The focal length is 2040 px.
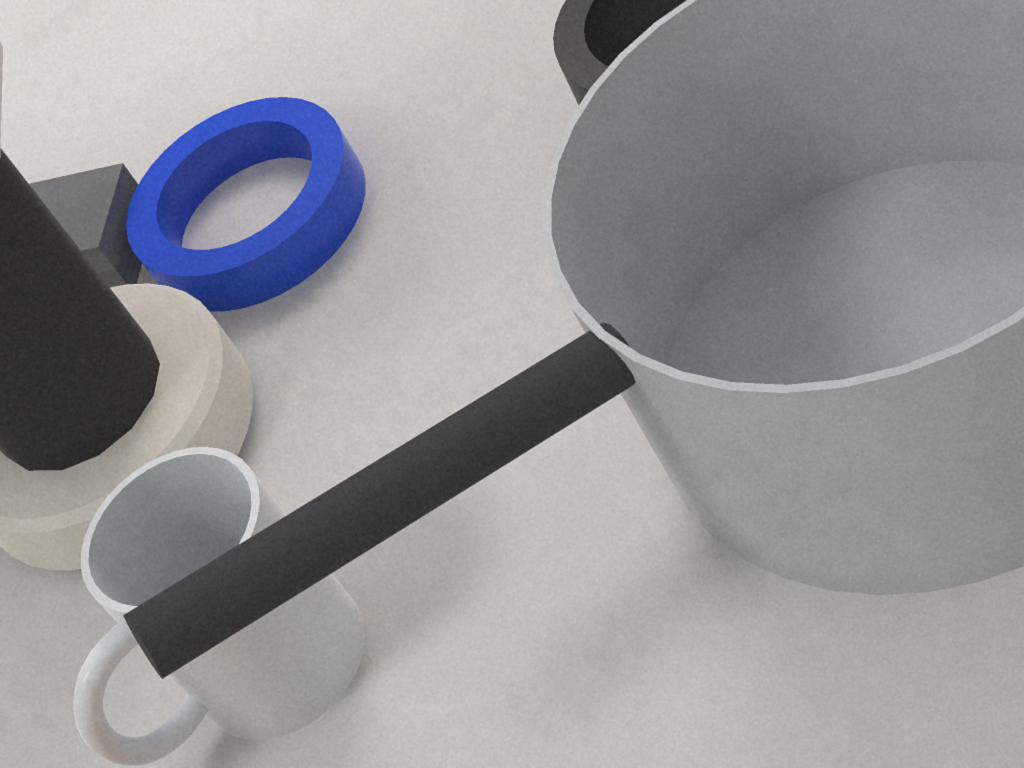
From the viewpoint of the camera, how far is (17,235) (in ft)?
2.423

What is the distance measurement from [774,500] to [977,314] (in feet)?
0.430

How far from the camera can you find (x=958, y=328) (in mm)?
724

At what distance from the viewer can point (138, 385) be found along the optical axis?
0.803 m

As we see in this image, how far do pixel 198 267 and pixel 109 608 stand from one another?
0.229m

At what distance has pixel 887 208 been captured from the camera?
77.2 centimetres

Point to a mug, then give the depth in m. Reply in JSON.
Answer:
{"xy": [245, 669], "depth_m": 0.696}

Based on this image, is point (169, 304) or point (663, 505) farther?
point (169, 304)

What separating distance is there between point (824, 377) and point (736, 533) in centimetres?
8.0

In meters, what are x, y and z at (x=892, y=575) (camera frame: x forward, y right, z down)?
(0.661, 0.124, 0.062)

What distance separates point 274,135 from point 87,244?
0.322ft

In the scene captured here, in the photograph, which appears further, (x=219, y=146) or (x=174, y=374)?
(x=219, y=146)

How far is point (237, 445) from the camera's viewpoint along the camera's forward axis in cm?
81.8

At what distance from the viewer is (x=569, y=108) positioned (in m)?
0.881

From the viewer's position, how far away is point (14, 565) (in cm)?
83.1

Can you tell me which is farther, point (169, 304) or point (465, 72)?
point (465, 72)

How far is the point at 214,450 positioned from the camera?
0.703 metres

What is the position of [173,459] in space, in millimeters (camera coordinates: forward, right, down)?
(709, -118, 26)
